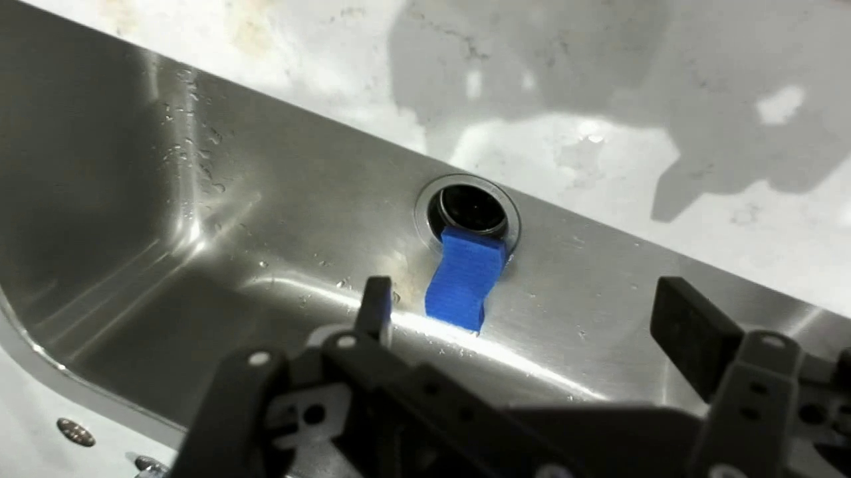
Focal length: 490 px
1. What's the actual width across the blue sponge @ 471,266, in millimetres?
65 millimetres, roughly.
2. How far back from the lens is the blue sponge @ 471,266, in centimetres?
About 53.2 centimetres from the camera.
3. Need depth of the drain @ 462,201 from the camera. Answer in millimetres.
Roughly 508 millimetres from the viewpoint.
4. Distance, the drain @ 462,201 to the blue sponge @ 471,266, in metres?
About 0.074 metres.
